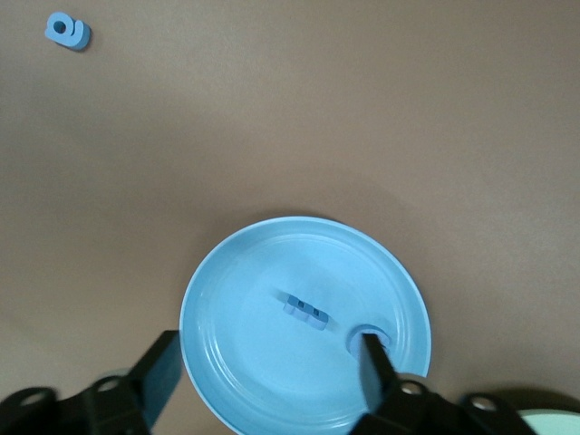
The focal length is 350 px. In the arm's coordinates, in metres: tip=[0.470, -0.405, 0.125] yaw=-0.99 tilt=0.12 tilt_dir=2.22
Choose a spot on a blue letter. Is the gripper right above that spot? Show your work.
Blue letter: at (304, 309)
Where the gripper would land: (299, 282)
Error right in the picture ~ 0.005 m
Error up in the picture ~ -0.021 m
Picture right, in the arm's axes = (cos(yaw), sin(yaw)) = (cos(-0.99), sin(-0.99)) = (0.549, -0.836)
Picture up, in the arm's axes = (-sin(yaw), cos(yaw)) = (0.836, 0.549)
Move = error right * picture right + error up * picture up = 0.005 * (0.549, -0.836) + (-0.021) * (0.836, 0.549) = (-0.015, -0.016) m
Target = tip + move = (0.470, -0.405) + (-0.015, -0.016) = (0.455, -0.421) m
Distance to move = sqrt((-0.015)**2 + (-0.016)**2) = 0.022 m
Lined up (within 0.02 m)? 0.022 >= 0.02, so no
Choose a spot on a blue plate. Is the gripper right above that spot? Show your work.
Blue plate: at (211, 381)
Where the gripper would land: (299, 282)
Error right in the picture ~ -0.075 m
Error up in the picture ~ -0.086 m
Picture right, in the arm's axes = (cos(yaw), sin(yaw)) = (cos(-0.99), sin(-0.99)) = (0.549, -0.836)
Picture up, in the arm's axes = (-sin(yaw), cos(yaw)) = (0.836, 0.549)
Move = error right * picture right + error up * picture up = -0.075 * (0.549, -0.836) + (-0.086) * (0.836, 0.549) = (-0.113, 0.015) m
Target = tip + move = (0.470, -0.405) + (-0.113, 0.015) = (0.357, -0.390) m
Distance to move = sqrt((-0.113)**2 + 0.015**2) = 0.114 m
Lined up (within 0.02 m)? 0.114 >= 0.02, so no
